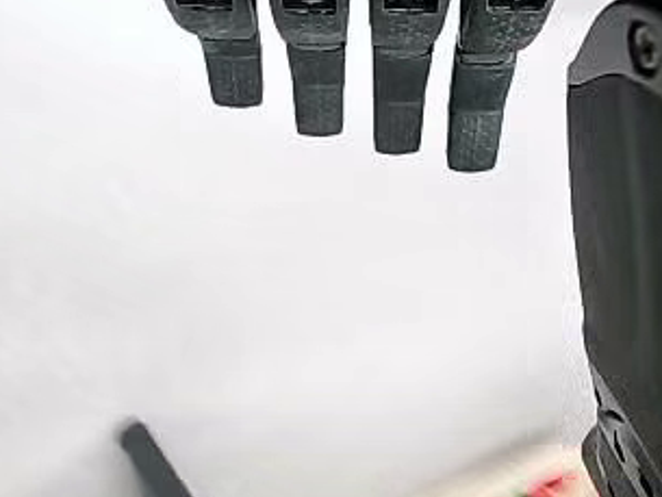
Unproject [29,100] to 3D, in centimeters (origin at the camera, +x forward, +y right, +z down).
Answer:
(58.4, -26.7, -13.2)

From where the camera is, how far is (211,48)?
150 millimetres

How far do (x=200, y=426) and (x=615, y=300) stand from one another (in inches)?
29.83

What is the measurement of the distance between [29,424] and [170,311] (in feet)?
0.56

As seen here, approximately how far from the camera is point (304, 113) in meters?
0.18

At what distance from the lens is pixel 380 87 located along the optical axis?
16.6 cm

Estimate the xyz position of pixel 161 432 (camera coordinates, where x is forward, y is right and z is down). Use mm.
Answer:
(765, -188, 204)

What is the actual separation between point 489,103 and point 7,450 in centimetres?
66.6

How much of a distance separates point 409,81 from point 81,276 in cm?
57.0

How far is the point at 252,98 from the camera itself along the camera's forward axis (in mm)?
174

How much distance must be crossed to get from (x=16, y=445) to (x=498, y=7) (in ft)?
2.27

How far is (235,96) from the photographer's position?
6.80 inches

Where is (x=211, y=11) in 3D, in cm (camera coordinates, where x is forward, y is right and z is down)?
(12.7, -2.3, -4.7)

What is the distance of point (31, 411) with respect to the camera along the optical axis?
67.6 cm

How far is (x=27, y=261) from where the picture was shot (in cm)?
62.8

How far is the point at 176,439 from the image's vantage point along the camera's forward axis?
780mm

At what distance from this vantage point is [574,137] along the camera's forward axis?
88 millimetres

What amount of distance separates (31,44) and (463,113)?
521 millimetres
